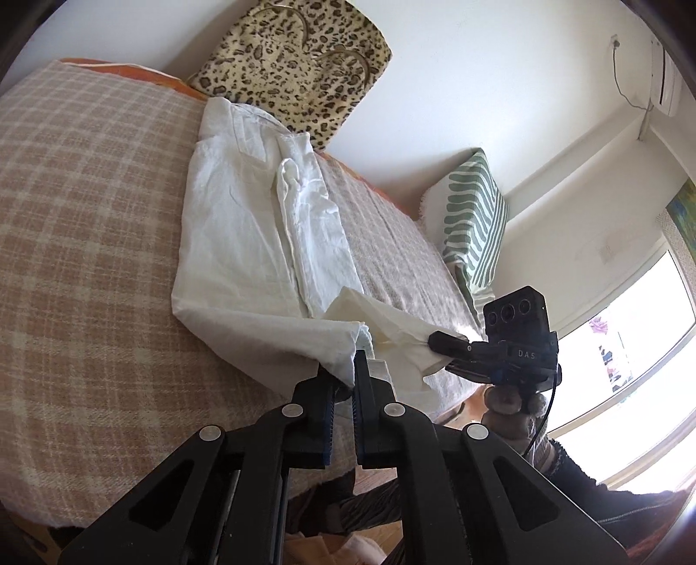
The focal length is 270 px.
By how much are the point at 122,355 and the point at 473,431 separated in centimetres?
16.8

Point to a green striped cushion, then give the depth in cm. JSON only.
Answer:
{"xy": [474, 222], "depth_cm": 87.4}

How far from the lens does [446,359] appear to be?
0.172 m

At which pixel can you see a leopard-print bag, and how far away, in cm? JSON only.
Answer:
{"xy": [295, 65], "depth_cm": 39.9}

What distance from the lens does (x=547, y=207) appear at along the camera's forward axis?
1155mm

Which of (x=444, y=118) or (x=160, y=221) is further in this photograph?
(x=444, y=118)

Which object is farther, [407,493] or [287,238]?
[287,238]

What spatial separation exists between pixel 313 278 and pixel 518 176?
1328 mm

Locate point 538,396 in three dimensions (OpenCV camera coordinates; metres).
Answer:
(0.161, 0.087, 0.163)

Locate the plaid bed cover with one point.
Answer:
(78, 261)

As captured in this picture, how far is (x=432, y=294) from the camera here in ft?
1.808

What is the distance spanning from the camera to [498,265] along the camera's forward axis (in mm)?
1420

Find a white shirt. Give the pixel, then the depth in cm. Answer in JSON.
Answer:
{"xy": [243, 226], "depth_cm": 23.2}

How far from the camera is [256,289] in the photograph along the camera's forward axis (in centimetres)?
20.7

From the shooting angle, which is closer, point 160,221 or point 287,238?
point 160,221

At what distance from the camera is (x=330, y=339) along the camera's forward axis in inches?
4.22

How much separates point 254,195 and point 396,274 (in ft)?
0.902

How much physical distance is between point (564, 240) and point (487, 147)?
33.80 inches

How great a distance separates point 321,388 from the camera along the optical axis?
9.1cm

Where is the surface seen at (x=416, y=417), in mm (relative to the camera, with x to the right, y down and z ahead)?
(22, 39, 72)

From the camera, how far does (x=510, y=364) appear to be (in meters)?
0.160
